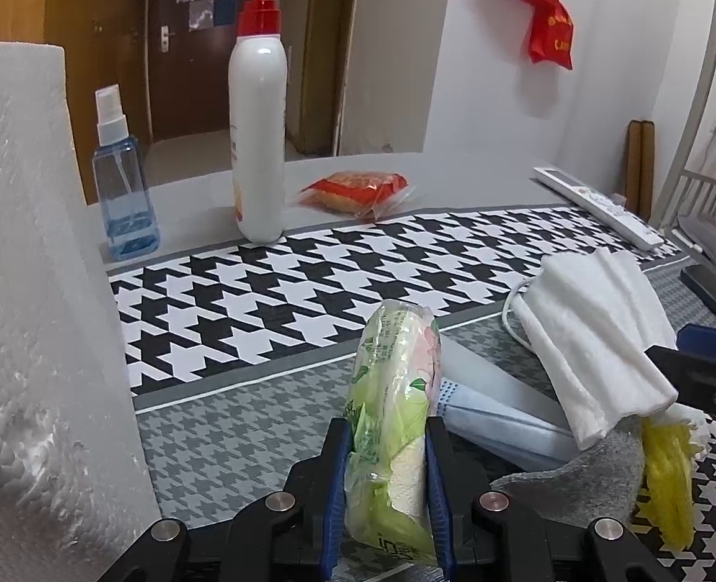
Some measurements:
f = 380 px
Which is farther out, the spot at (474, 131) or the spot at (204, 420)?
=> The spot at (474, 131).
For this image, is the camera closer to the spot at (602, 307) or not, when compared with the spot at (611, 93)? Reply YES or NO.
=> YES.
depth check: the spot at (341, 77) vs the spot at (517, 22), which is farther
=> The spot at (341, 77).
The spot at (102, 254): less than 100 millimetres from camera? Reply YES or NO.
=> NO.
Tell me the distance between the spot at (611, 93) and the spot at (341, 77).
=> ~1433 millimetres.
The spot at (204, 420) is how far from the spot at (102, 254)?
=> ~192 millimetres.
